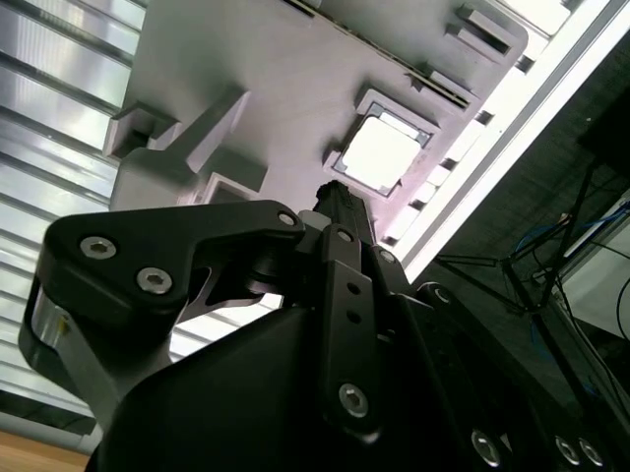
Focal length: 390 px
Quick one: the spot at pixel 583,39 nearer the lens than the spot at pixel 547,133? Yep.
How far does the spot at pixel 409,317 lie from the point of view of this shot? 4 inches.
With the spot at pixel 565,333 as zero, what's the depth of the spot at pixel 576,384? -6 inches.
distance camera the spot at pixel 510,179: 47 inches.
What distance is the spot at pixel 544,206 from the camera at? 49 inches.
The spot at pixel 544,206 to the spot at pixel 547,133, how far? 10 inches.
